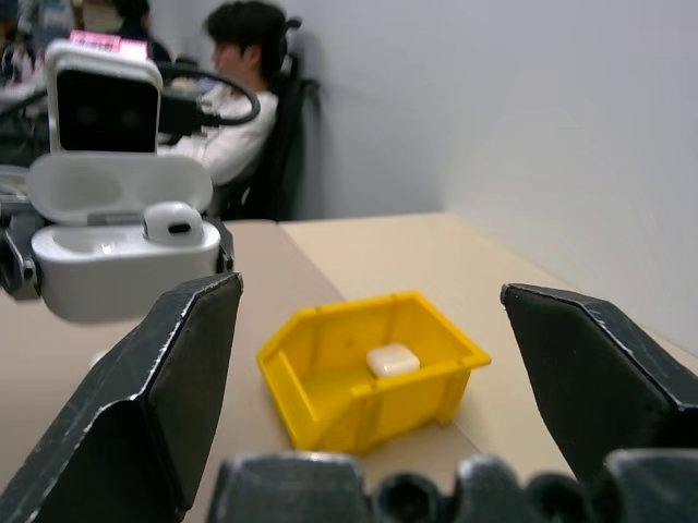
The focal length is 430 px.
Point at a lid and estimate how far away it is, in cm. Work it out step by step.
Position in the image: (76, 187)
Endpoints: (119, 154), (119, 215)
Size in pixels = 215 - 154 = 61 px
True size ~ 2.6 cm
Distance from the camera = focal length * true size / size in pixels = 430 * 2.6 / 61 = 18.3 cm
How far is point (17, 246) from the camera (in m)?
0.156
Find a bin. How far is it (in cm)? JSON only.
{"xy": [335, 408], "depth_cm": 31.5}
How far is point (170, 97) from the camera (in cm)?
20.1
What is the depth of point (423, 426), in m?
0.380
